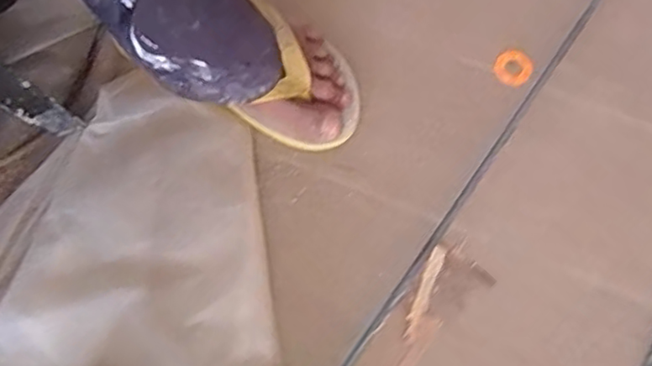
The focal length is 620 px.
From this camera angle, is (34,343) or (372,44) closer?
(34,343)

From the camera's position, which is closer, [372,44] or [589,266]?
[589,266]

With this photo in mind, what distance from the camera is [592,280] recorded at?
0.492 m

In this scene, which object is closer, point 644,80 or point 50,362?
point 50,362

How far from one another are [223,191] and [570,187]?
0.939ft

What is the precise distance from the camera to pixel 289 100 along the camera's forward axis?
20.15 inches

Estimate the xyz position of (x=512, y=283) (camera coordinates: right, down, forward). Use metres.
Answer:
(0.149, 0.080, 0.493)

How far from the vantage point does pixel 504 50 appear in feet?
1.816

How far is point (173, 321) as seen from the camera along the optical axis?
45.6cm

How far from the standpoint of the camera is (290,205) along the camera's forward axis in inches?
20.26

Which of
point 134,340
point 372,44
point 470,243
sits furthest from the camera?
point 372,44

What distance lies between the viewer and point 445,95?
54.6cm

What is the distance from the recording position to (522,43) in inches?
21.79

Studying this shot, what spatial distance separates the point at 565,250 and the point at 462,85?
166 mm

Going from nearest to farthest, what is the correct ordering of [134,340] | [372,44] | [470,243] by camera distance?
1. [134,340]
2. [470,243]
3. [372,44]

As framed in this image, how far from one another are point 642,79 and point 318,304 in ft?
1.129

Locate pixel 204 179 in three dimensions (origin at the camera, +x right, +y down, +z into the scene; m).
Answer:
(-0.097, -0.003, 0.495)

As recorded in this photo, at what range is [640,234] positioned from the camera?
1.641 feet

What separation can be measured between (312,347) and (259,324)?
0.049 meters

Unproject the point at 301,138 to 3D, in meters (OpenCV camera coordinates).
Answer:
(-0.020, -0.037, 0.511)

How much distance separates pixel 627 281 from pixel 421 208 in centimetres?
17.1

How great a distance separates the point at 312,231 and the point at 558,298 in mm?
202

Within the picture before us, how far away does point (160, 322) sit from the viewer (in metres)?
0.456
